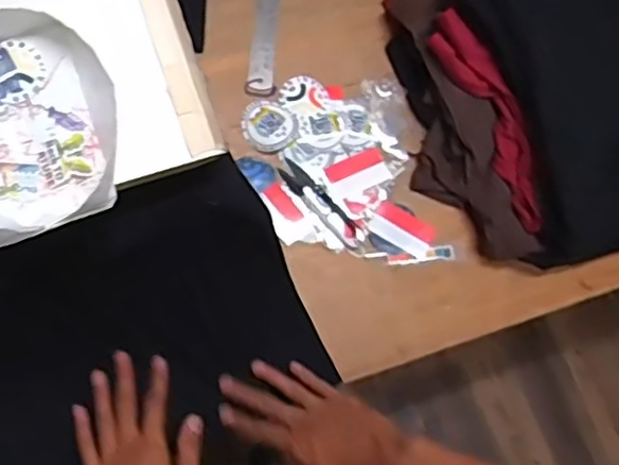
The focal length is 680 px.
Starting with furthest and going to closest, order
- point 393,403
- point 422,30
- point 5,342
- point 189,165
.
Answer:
point 393,403, point 422,30, point 5,342, point 189,165

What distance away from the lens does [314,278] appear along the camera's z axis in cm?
74.0

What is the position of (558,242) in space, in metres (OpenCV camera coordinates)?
(0.241, 0.008, 0.749)

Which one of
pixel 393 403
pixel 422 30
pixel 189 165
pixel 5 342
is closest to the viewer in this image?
pixel 189 165

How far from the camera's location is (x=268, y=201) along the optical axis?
29.59 inches

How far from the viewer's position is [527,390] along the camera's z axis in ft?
5.207

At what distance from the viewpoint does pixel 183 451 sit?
622 mm

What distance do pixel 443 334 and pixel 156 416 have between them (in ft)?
1.030

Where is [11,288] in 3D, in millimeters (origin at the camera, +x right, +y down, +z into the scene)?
(-320, 61, 683)

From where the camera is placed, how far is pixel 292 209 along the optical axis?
752 millimetres

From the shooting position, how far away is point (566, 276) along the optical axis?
78.6cm

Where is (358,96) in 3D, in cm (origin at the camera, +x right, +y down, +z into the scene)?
(5.1, -15.6, 79.4)

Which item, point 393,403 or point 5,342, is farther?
point 393,403

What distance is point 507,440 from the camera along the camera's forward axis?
5.076 ft

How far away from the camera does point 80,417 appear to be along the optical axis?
2.083 feet

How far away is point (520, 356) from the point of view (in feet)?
5.234

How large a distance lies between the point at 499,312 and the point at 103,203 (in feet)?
1.473

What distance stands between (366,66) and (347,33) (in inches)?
1.73

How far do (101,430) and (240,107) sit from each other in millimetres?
378

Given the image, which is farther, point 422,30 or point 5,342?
point 422,30

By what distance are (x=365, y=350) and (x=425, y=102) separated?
0.276 meters

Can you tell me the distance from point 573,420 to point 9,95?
141.3 cm
